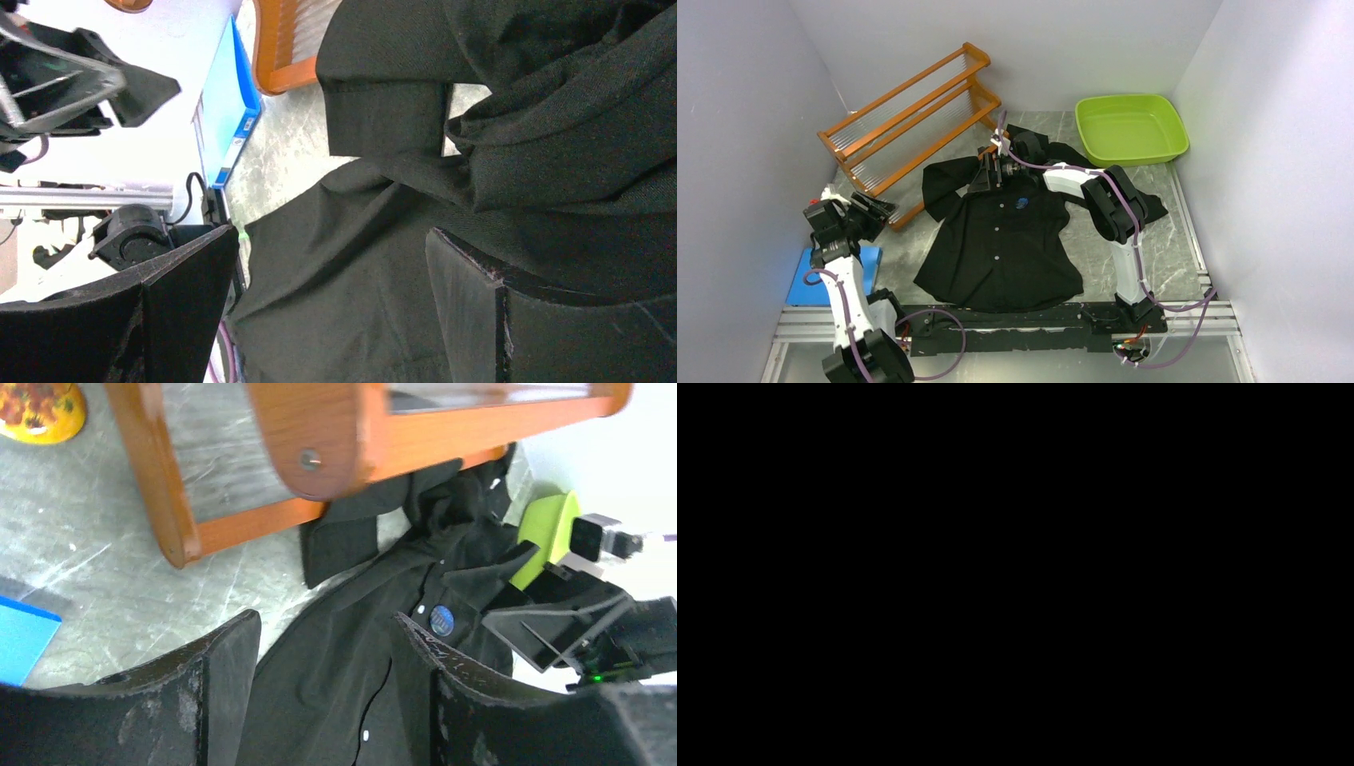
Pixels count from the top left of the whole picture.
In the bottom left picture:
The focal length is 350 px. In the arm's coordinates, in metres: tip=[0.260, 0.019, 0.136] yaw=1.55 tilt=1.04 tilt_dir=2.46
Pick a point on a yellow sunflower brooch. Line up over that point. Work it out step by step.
Yellow sunflower brooch: at (36, 411)
Spot straight below the gripper: (194, 582)
Offset right in the image ~ -0.077 m
Offset up in the image ~ 0.090 m
Image right, in the arm's axes = (cos(yaw), sin(yaw)) = (cos(1.55), sin(1.55)) = (0.021, 1.000)
Image up, in the arm's axes = (-sin(yaw), cos(yaw)) = (-1.000, 0.021)
Move = offset right * image right + offset up * image up = -0.077 * (0.021, 1.000) + 0.090 * (-1.000, 0.021) = (-0.092, -0.075) m
Target = tip + move = (0.260, 0.019) + (-0.092, -0.075) = (0.168, -0.056) m
Length of the move = sqrt((-0.092)**2 + (-0.075)**2) = 0.119 m
Lined up already (within 0.02 m)? 0.119 >= 0.02, so no
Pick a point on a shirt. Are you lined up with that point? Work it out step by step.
Shirt: at (335, 678)
Spot straight below the gripper: (194, 582)
Offset right in the image ~ 0.127 m
Offset up in the image ~ -0.105 m
Image right, in the arm's axes = (cos(yaw), sin(yaw)) = (cos(1.55), sin(1.55)) = (0.021, 1.000)
Image up, in the arm's axes = (-sin(yaw), cos(yaw)) = (-1.000, 0.021)
Move = offset right * image right + offset up * image up = 0.127 * (0.021, 1.000) + (-0.105) * (-1.000, 0.021) = (0.108, 0.125) m
Target = tip + move = (0.260, 0.019) + (0.108, 0.125) = (0.368, 0.144) m
Length of the move = sqrt(0.108**2 + 0.125**2) = 0.165 m
Lined up (within 0.02 m)? 0.165 >= 0.02, so no
